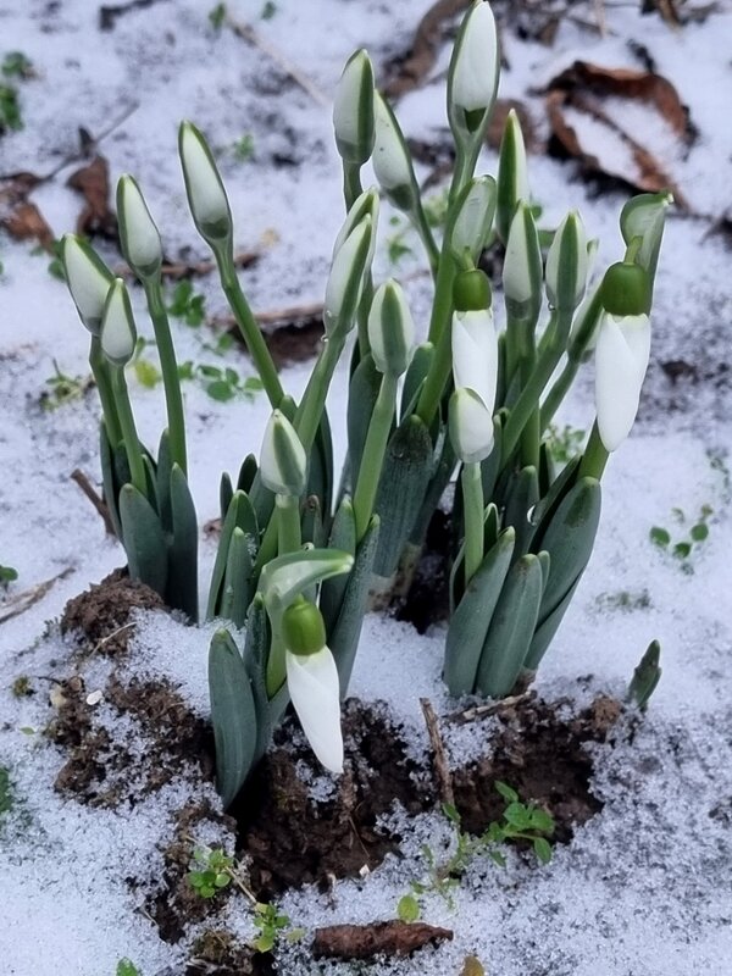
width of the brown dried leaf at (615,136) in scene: 3.2 centimetres
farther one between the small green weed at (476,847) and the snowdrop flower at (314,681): the small green weed
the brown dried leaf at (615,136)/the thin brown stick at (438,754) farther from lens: the brown dried leaf
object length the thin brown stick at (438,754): 2.0 centimetres
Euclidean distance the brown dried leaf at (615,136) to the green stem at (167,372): 22.9 centimetres
